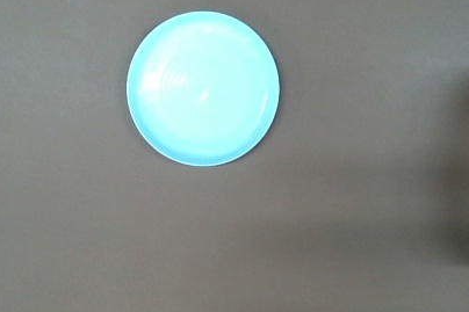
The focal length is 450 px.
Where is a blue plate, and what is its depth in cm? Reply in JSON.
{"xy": [203, 86], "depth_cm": 55.9}
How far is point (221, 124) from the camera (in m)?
0.57
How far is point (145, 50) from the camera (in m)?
0.55
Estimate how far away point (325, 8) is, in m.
0.55
